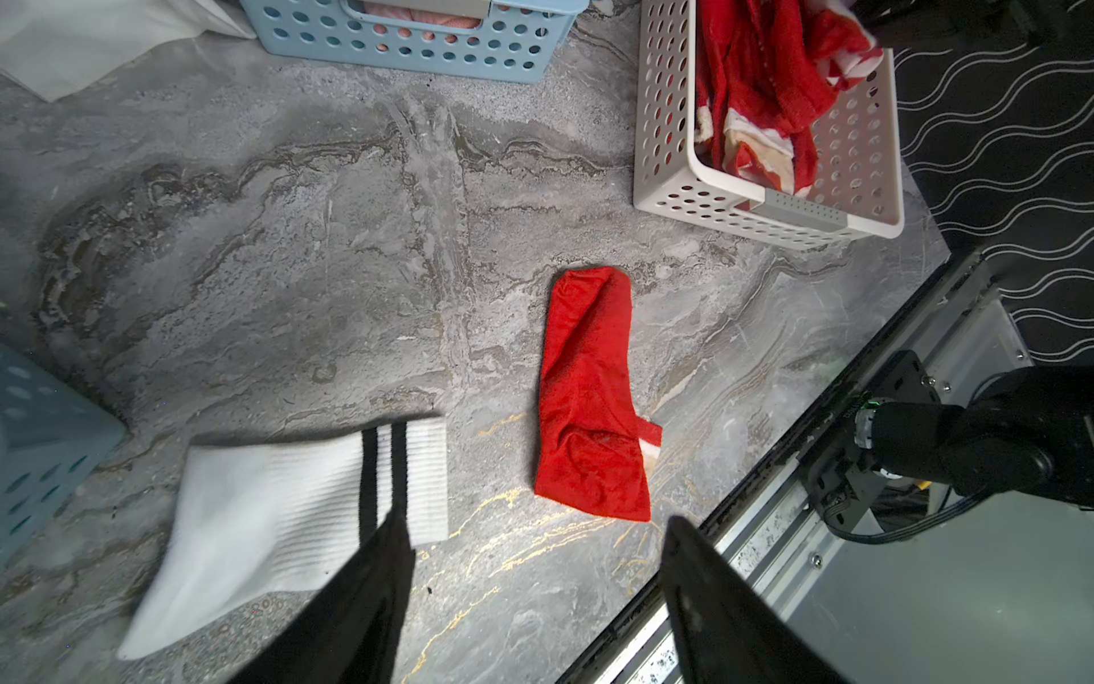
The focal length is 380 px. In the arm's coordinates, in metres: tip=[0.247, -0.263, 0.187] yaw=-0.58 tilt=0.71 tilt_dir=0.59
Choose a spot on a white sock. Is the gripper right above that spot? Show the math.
White sock: pixel (283, 521)
Where the gripper would land: (457, 449)
Error right in the image ≈ -0.097 m
Error up in the image ≈ -0.031 m
Image right, in the arm's axes = (cos(yaw), sin(yaw)) = (cos(-0.58), sin(-0.58)) = (0.836, -0.548)
Image up, in the arm's axes = (-sin(yaw), cos(yaw)) = (0.548, 0.836)
Move = error right × image right + error up × image up = -0.097 × (0.836, -0.548) + (-0.031) × (0.548, 0.836) = (-0.098, 0.027) m
Target = tip + move = (0.247, -0.263) + (-0.098, 0.027) = (0.149, -0.236) m
Distance to move = √((-0.098)² + 0.027²) = 0.102 m
Lined up (within 0.02 m)? 0.102 ≥ 0.02, so no
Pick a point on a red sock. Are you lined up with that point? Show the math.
Red sock: pixel (592, 403)
Where the gripper would land: (457, 449)
Error right in the image ≈ 0.093 m
Error up in the image ≈ 0.028 m
Image right, in the arm's axes = (cos(yaw), sin(yaw)) = (cos(-0.58), sin(-0.58)) = (0.836, -0.548)
Image up, in the arm's axes = (-sin(yaw), cos(yaw)) = (0.548, 0.836)
Move = error right × image right + error up × image up = 0.093 × (0.836, -0.548) + 0.028 × (0.548, 0.836) = (0.093, -0.028) m
Target = tip + move = (0.247, -0.263) + (0.093, -0.028) = (0.340, -0.291) m
Distance to move = √(0.093² + (-0.028)²) = 0.097 m
Lined up (within 0.02 m)? 0.097 ≥ 0.02, so no
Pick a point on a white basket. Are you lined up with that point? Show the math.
White basket: pixel (663, 118)
Where the gripper would land: (457, 449)
Error right in the image ≈ 0.140 m
Error up in the image ≈ 0.226 m
Image right, in the arm's axes = (cos(yaw), sin(yaw)) = (cos(-0.58), sin(-0.58)) = (0.836, -0.548)
Image up, in the arm's axes = (-sin(yaw), cos(yaw)) = (0.548, 0.836)
Move = error right × image right + error up × image up = 0.140 × (0.836, -0.548) + 0.226 × (0.548, 0.836) = (0.241, 0.112) m
Target = tip + move = (0.247, -0.263) + (0.241, 0.112) = (0.488, -0.151) m
Distance to move = √(0.241² + 0.112²) = 0.266 m
Lined up (within 0.02 m)? 0.266 ≥ 0.02, so no
